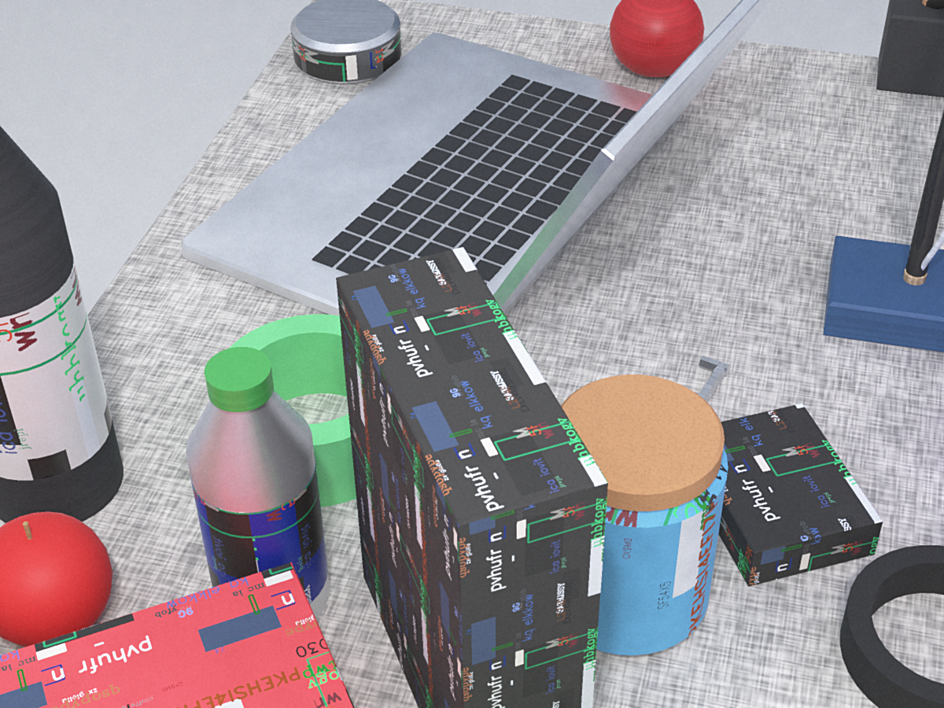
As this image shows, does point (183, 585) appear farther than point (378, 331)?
Yes

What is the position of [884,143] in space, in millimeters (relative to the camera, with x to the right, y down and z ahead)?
(299, -153, 1083)

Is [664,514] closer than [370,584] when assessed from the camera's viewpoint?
Yes

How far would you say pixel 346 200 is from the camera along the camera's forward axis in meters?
1.017

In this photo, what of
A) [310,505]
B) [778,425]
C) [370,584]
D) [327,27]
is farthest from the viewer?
[327,27]

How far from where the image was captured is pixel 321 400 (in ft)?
2.908

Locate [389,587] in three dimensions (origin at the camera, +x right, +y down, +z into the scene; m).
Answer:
(-0.039, 0.112, 0.714)

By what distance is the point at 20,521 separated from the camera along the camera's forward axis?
28.95 inches

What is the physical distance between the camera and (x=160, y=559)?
31.31 inches

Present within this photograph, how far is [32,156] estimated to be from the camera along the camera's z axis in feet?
8.107

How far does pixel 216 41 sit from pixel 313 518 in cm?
216.1

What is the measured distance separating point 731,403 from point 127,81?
6.526 ft

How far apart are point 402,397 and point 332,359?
0.285 m

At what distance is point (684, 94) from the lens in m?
0.919

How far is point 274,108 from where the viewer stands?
112.9 centimetres

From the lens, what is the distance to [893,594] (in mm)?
765

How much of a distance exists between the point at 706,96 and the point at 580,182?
1.309 ft
